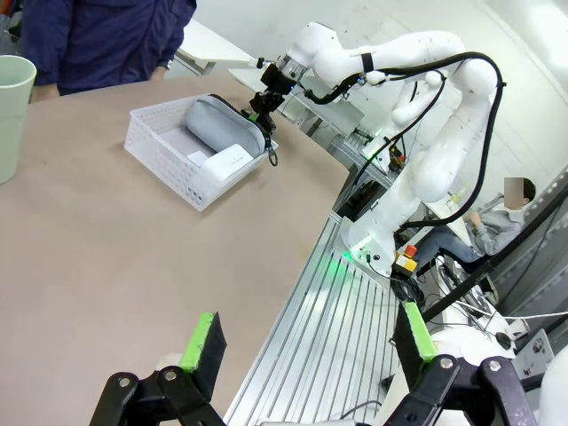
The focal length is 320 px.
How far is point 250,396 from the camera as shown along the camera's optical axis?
50.0 centimetres

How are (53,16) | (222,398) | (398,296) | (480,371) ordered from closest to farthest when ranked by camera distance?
(480,371), (222,398), (53,16), (398,296)

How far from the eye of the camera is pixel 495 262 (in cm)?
51.7

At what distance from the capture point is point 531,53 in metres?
2.31

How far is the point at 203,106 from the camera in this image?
2.177 ft

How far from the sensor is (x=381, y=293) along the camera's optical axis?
94.9cm

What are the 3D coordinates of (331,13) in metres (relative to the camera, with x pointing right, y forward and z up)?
(0.528, 3.059, 2.272)

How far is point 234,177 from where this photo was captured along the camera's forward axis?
1.900 feet

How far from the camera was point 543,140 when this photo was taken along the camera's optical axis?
8.752ft

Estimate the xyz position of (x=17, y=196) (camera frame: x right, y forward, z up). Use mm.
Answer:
(-368, 334, 29)

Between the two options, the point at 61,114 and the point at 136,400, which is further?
the point at 61,114

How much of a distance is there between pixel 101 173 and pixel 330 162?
2.555ft

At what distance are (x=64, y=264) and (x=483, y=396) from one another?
1.367ft

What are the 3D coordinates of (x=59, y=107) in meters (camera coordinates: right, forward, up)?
(-0.438, 0.493, 0.214)

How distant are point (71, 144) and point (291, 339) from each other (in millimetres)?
568

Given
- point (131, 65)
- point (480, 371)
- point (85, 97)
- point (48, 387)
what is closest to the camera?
point (480, 371)

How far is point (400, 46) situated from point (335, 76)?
19.0cm

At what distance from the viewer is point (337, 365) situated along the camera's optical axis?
65.5 cm

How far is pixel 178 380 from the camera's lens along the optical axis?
90mm

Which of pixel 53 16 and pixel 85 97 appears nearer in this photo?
pixel 53 16

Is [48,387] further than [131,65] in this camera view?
No

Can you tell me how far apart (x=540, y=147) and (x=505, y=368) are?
3.93 meters

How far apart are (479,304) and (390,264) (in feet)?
1.55
